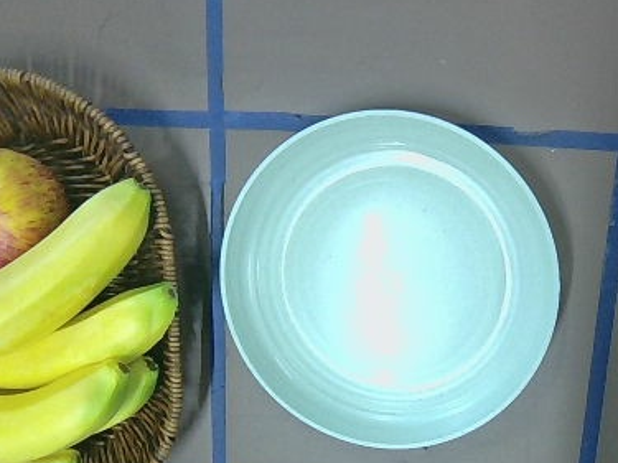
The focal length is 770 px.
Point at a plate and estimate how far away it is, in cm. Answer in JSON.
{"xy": [388, 262], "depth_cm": 45.3}
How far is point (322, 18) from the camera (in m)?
0.43
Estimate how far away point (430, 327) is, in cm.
45.8
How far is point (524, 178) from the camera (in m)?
0.44
